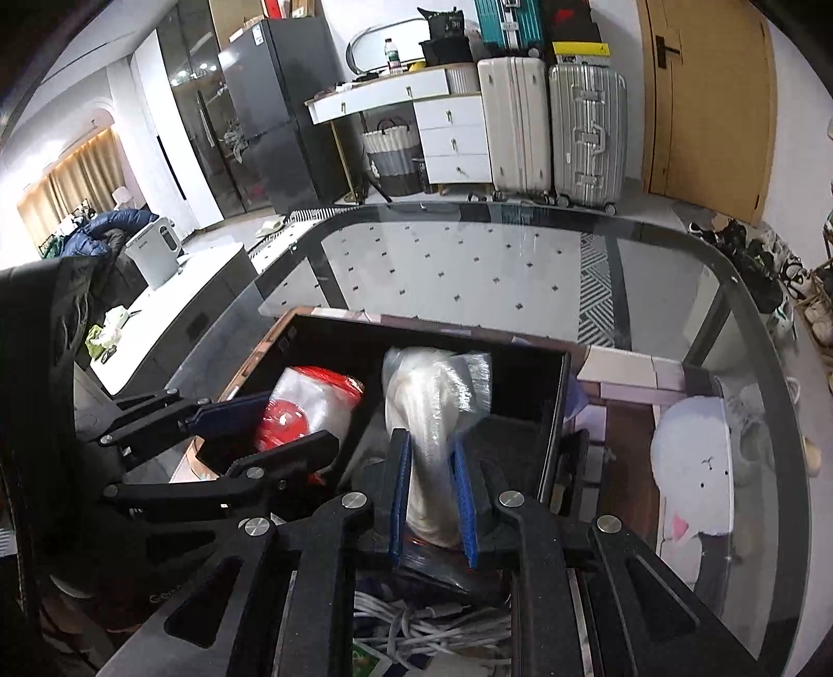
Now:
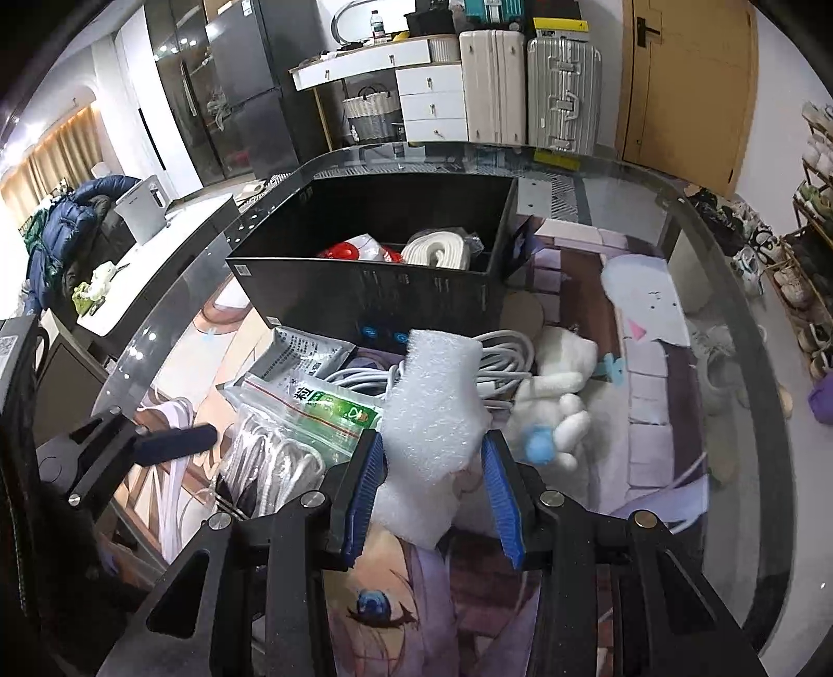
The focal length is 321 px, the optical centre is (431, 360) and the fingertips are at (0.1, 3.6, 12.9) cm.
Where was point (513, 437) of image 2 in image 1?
out of view
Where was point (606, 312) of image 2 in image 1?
[649, 507]
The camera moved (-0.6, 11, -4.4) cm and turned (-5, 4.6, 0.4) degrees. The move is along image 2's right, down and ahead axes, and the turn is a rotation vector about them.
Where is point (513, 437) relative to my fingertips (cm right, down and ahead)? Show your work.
Match in image 1: out of view, so can't triangulate
Depth ≈ 14.8 cm
Right of the camera ≈ 3.9 cm
Down from the camera ≈ 3.7 cm
From the fingertips = (right, down, depth) - fingertips = (3.9, 3.7, 14.8) - (0.1, 3.6, 12.9) = (3.8, 0.1, 1.9) cm
Would closing now pinch that exact spot? no
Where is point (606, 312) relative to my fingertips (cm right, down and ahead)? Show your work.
Match in image 1: (649, 507)
Lens distortion: too large to triangulate
Depth ≈ 20.7 cm
Right of the camera ≈ 12.7 cm
Down from the camera ≈ -3.5 cm
From the fingertips = (right, down, depth) - fingertips = (12.7, -3.5, 20.7) - (0.1, 3.6, 12.9) = (12.6, -7.1, 7.8) cm
Would closing now pinch that exact spot? no
